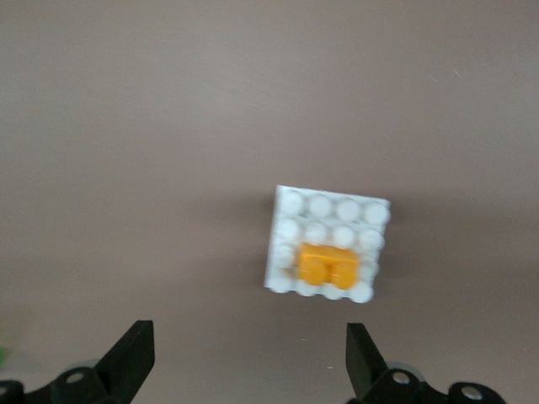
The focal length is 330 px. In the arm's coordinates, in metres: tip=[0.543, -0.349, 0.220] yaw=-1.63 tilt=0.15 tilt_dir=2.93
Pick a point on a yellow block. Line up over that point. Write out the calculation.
Yellow block: at (322, 264)
Spot straight below the gripper: (267, 213)
Error right in the picture ≈ 0.060 m
Error up in the picture ≈ -0.046 m
Picture right, in the arm's axes = (cos(yaw), sin(yaw)) = (cos(-1.63), sin(-1.63)) = (-0.059, -0.998)
Picture up, in the arm's axes = (-sin(yaw), cos(yaw)) = (0.998, -0.059)
Move = error right × picture right + error up × picture up = 0.060 × (-0.059, -0.998) + (-0.046) × (0.998, -0.059) = (-0.049, -0.057) m
New position = tip + move = (0.543, -0.349) + (-0.049, -0.057) = (0.494, -0.406) m
Distance to move = √((-0.049)² + (-0.057)²) = 0.075 m
Lined up before the move (within 0.02 m)? 0.075 ≥ 0.02, so no
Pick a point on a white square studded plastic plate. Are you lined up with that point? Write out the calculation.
White square studded plastic plate: at (313, 216)
Spot straight below the gripper: (267, 213)
Error right in the picture ≈ 0.054 m
Error up in the picture ≈ -0.002 m
Picture right, in the arm's axes = (cos(yaw), sin(yaw)) = (cos(-1.63), sin(-1.63)) = (-0.059, -0.998)
Picture up, in the arm's axes = (-sin(yaw), cos(yaw)) = (0.998, -0.059)
Move = error right × picture right + error up × picture up = 0.054 × (-0.059, -0.998) + (-0.002) × (0.998, -0.059) = (-0.005, -0.054) m
New position = tip + move = (0.543, -0.349) + (-0.005, -0.054) = (0.538, -0.403) m
Distance to move = √((-0.005)² + (-0.054)²) = 0.054 m
Lined up (within 0.02 m)? 0.054 ≥ 0.02, so no
